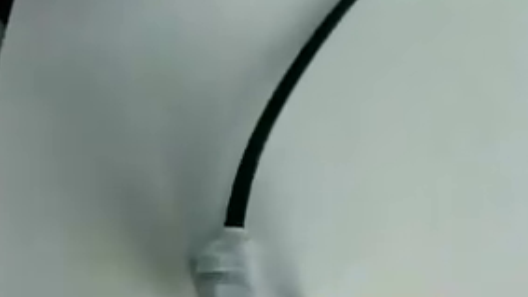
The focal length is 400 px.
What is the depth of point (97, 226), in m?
0.144
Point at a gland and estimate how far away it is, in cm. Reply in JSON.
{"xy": [222, 281], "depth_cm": 11.0}
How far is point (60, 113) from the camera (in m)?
0.173
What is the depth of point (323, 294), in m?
0.123
